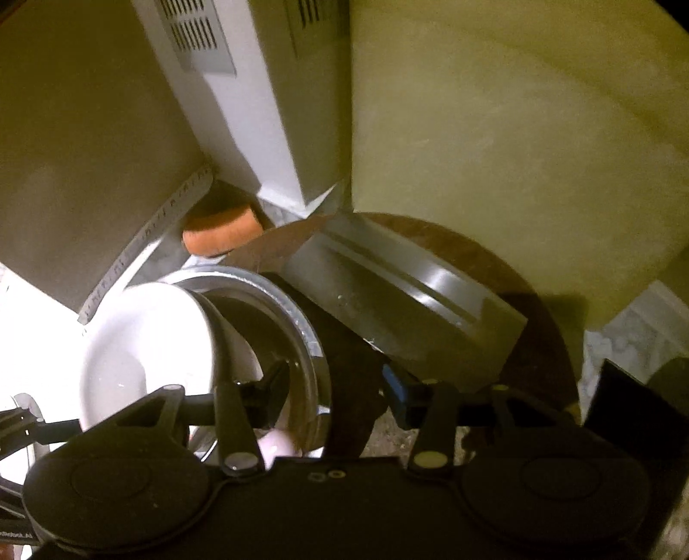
(1) distance from camera to pixel (485, 256) (centimetres)? Format: JSON
Solution: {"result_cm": 26.0}
(2) Can you tell if pixel (107, 135) is more than 10 centimetres away from the camera? Format: JSON
Solution: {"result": true}
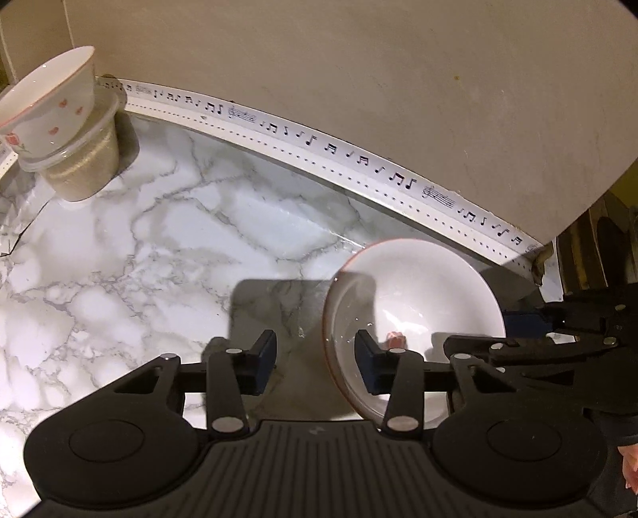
(3) distance from camera to pixel (96, 116) (centimetres)? Format: JSON
Solution: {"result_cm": 17.6}
(4) Can you tell if pixel (414, 362) is more than 20 centimetres away from the camera? Format: JSON
Solution: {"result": false}
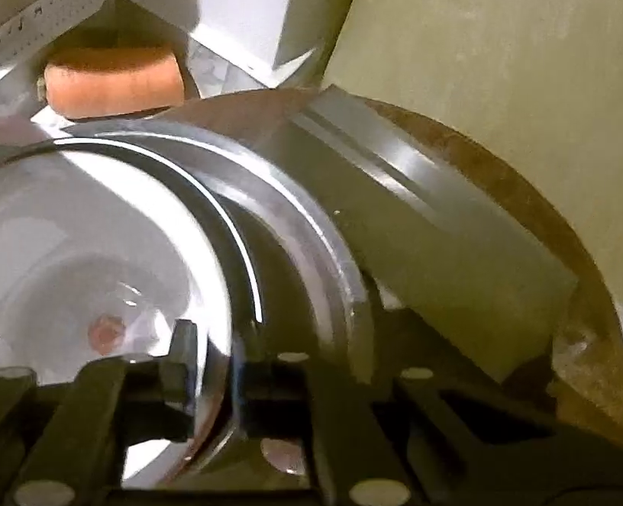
(5) distance from camera to pixel (465, 150) (centimetres)? Format: JSON
Solution: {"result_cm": 34.7}
(6) Can you tell if pixel (82, 450) is more than 3 centimetres away from the camera? Format: JSON
Solution: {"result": true}
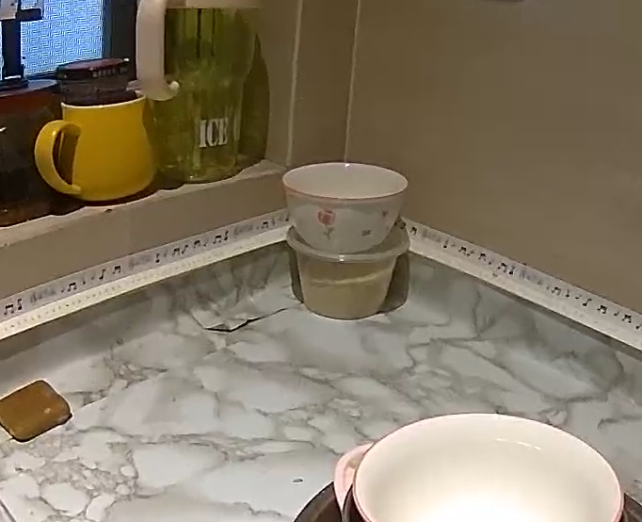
(7) distance from camera to pixel (514, 81) (centimetres)? Format: JSON
Solution: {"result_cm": 58.3}
(8) Can you tell if pixel (25, 183) is more than 90 centimetres away from the camera? Format: JSON
Solution: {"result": false}
